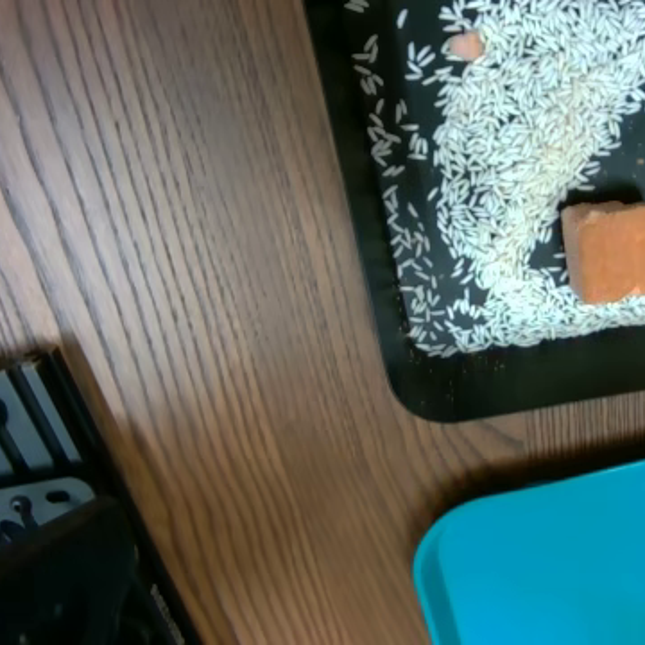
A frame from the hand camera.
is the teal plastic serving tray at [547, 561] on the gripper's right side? Yes
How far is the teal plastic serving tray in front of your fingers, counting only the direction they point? 0.161 m ahead.
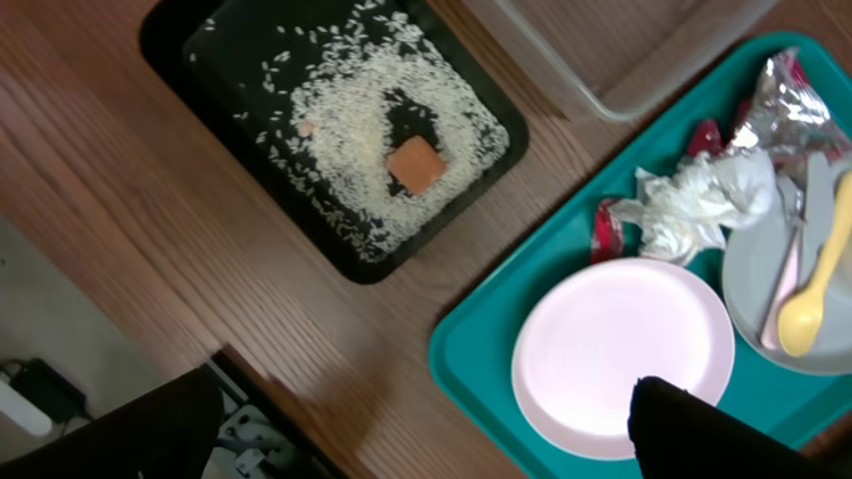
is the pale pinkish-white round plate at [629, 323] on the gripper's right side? Yes
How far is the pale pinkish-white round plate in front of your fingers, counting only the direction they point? 0.238 m ahead.
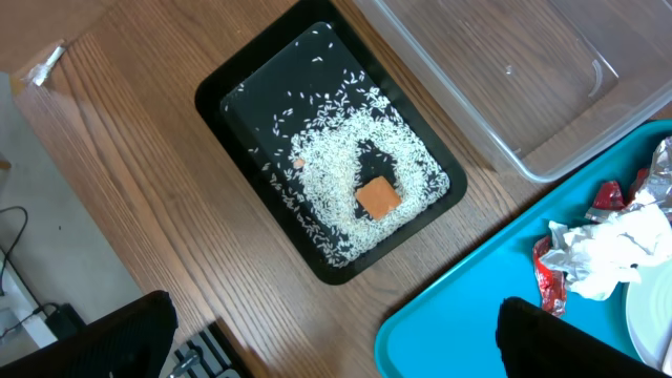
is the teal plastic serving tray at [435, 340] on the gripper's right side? Yes
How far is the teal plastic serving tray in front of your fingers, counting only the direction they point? 0.197 m ahead.
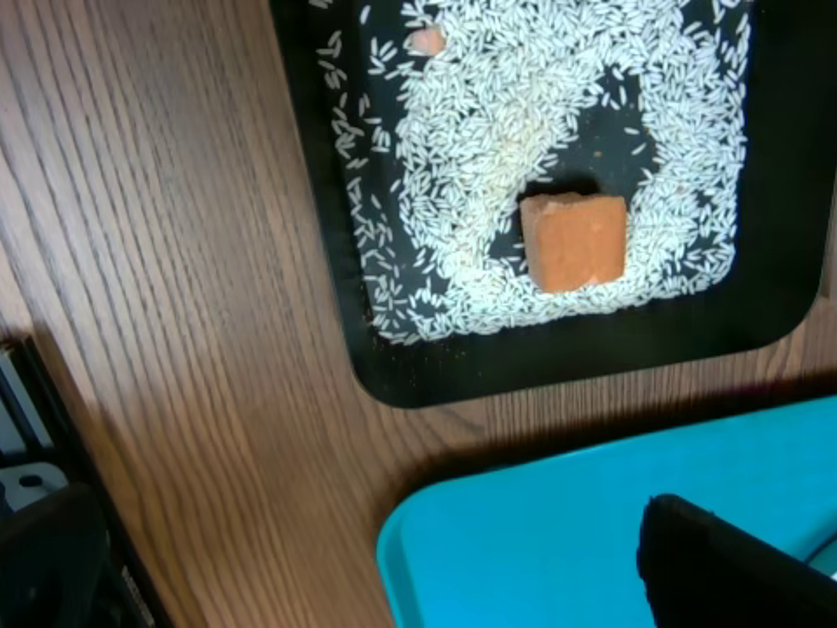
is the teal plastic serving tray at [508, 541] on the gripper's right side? Yes
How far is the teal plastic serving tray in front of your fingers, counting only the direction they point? 0.162 m ahead.
